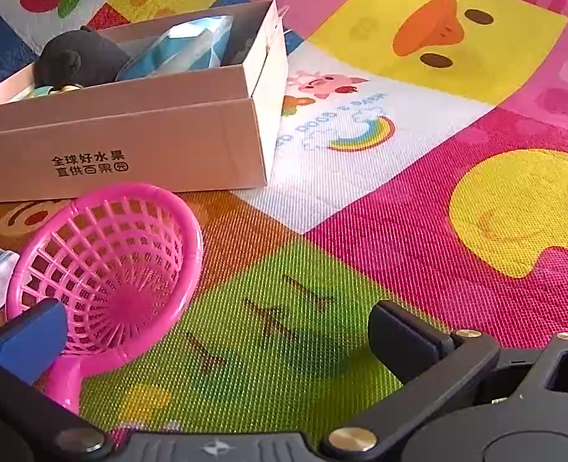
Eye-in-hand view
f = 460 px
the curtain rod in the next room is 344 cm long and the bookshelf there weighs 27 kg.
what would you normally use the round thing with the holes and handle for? it's for scooping things up and letting water or sand drain through the holes.
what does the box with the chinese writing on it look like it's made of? cardboard
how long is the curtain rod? 344 cm
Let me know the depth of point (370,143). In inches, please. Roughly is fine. About 11 in.
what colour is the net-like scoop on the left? it's bright pink.
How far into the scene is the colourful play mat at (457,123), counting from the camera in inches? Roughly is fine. Depth: 11 in.
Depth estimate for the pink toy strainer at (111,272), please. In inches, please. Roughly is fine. It's 6 in away.
